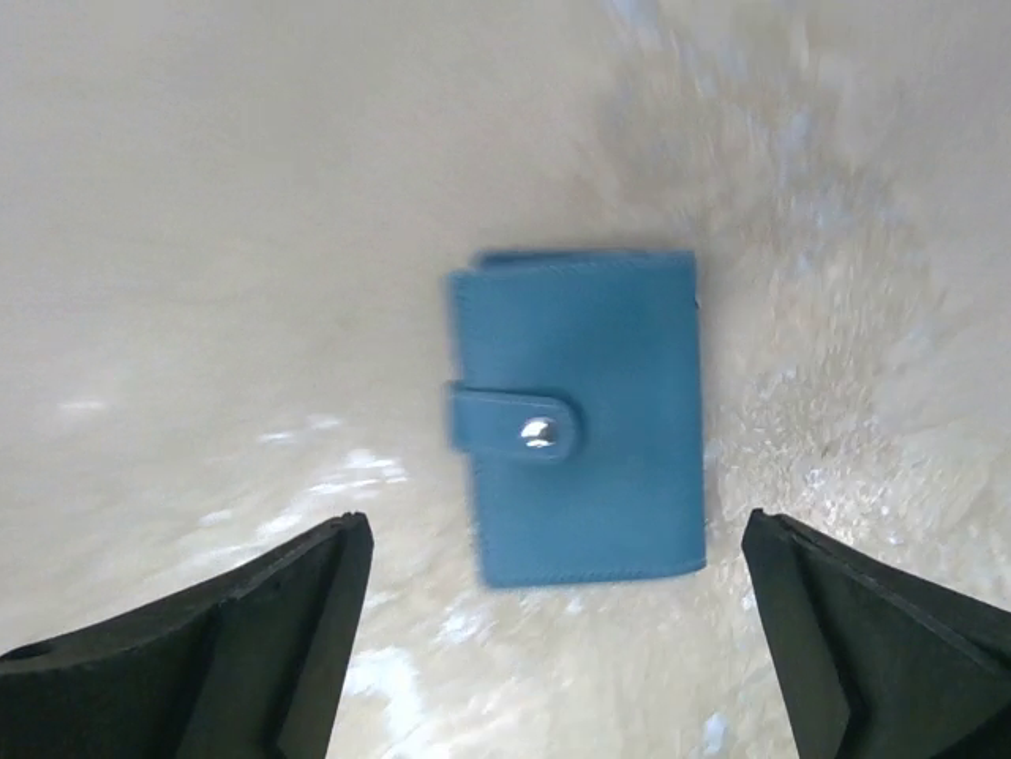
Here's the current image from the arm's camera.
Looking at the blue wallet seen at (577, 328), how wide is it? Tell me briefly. About 3.2 inches across.
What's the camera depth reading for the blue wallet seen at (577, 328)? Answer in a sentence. The depth is 8.6 inches.
